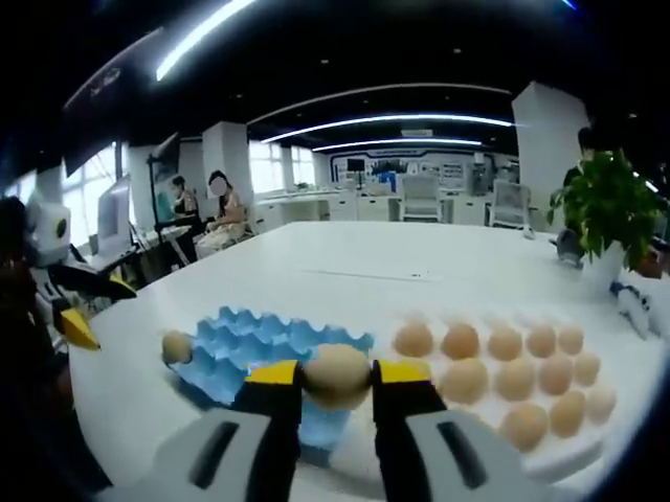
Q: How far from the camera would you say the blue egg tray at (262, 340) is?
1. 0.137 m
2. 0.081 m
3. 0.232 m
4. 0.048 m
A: 3.
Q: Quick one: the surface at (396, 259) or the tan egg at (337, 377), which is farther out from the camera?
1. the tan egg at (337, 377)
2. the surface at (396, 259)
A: 2.
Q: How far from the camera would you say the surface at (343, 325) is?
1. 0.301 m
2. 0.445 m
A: 1.
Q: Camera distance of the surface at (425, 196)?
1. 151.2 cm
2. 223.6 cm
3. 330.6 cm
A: 2.
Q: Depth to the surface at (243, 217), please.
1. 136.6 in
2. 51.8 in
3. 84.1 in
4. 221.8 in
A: 3.
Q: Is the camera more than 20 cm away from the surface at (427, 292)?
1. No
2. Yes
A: 2.
